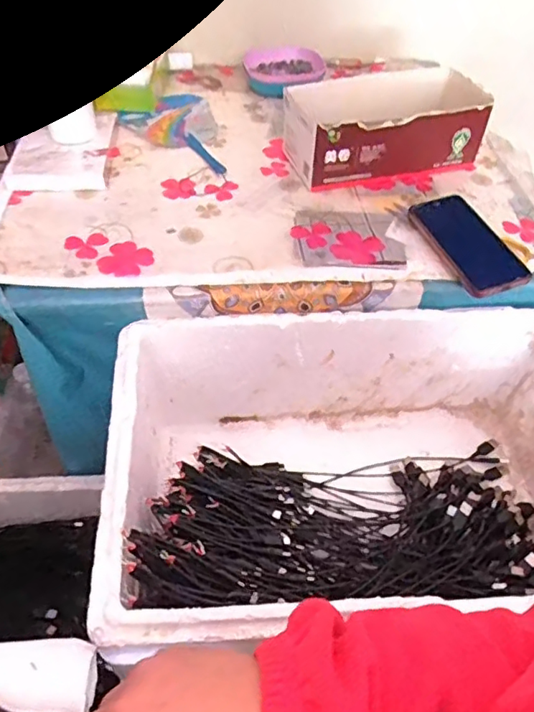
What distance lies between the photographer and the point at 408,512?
25.96 inches

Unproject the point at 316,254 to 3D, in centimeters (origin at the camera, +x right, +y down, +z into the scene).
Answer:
(5.9, -12.2, 67.3)

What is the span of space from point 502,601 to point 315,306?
0.35 m

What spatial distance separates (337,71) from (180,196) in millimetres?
452

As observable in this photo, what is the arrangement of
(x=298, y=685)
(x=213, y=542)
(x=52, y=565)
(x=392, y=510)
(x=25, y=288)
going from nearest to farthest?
(x=298, y=685) → (x=213, y=542) → (x=25, y=288) → (x=392, y=510) → (x=52, y=565)

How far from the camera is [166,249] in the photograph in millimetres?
676

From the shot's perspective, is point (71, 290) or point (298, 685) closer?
point (298, 685)

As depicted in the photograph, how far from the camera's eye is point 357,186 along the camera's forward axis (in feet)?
2.48

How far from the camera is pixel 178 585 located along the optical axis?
0.49m

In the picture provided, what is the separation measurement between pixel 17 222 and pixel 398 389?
0.54 meters

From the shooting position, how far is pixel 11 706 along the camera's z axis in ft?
1.26

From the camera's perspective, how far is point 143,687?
0.994 feet

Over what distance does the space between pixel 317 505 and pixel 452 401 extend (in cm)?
25.9

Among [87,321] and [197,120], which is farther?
[197,120]

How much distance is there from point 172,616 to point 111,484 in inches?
5.21

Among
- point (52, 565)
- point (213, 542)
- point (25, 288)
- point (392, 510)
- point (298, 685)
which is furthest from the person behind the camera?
point (52, 565)

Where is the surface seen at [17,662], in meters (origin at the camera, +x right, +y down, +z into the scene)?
(-0.180, 0.222, 0.405)

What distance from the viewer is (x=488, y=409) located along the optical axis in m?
0.81

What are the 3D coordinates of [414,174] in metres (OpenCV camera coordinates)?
(0.206, -0.253, 0.783)

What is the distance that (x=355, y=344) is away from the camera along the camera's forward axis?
2.210 feet

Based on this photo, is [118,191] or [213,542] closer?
[213,542]

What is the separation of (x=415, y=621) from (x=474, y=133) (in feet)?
2.15

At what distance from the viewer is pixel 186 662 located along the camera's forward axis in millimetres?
316
